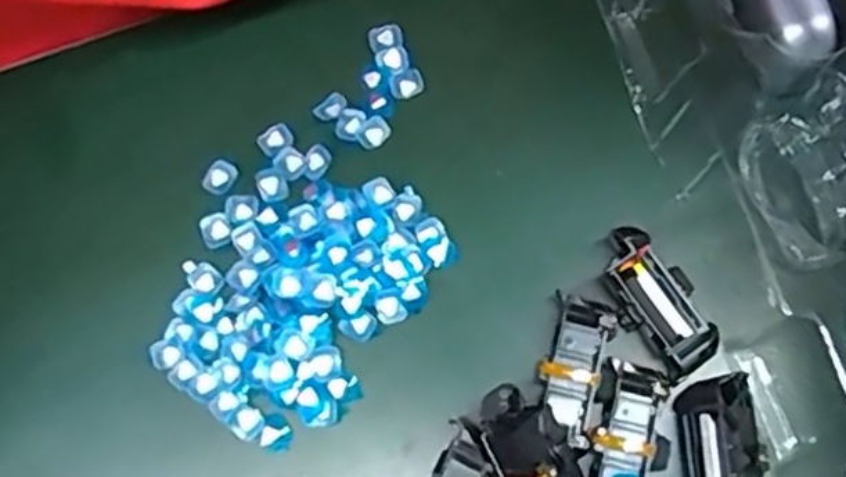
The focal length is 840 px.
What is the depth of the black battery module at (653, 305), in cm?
29.5
